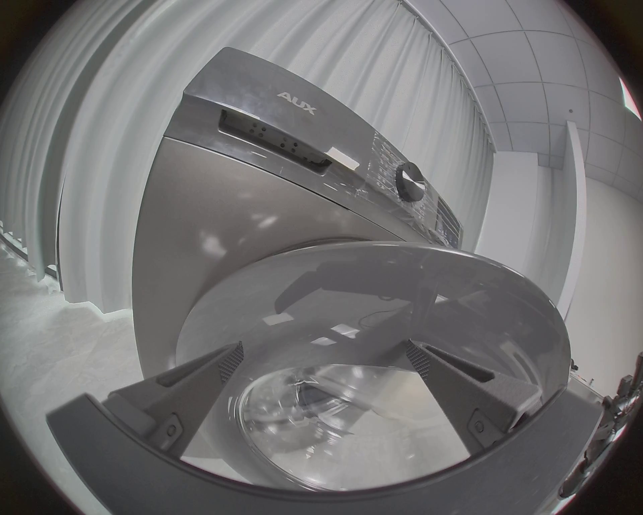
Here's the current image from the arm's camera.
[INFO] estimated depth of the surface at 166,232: 132 mm
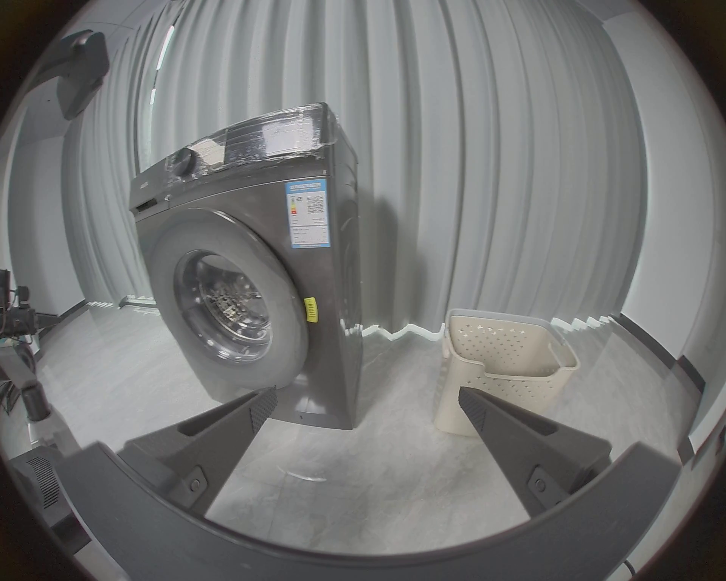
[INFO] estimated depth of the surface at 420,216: 863 mm
